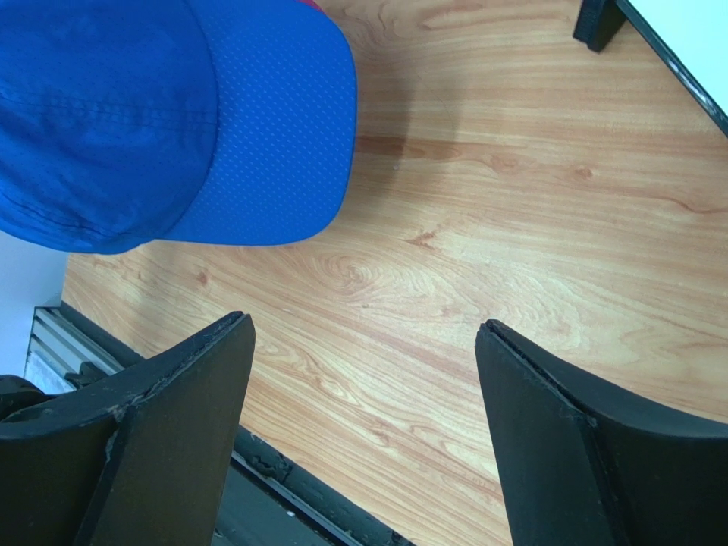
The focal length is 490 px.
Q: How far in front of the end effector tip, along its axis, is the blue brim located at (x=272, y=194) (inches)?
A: 5.9
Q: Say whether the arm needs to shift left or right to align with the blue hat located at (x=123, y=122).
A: left
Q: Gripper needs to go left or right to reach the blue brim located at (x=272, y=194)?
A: left
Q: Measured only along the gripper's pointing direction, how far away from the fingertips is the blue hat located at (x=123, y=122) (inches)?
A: 5.7
